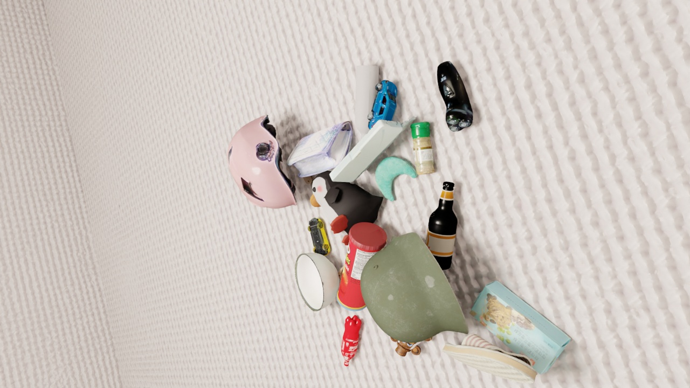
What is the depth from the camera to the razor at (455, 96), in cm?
98.0
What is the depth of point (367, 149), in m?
1.07
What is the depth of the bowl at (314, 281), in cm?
129.9
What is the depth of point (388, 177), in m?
1.11
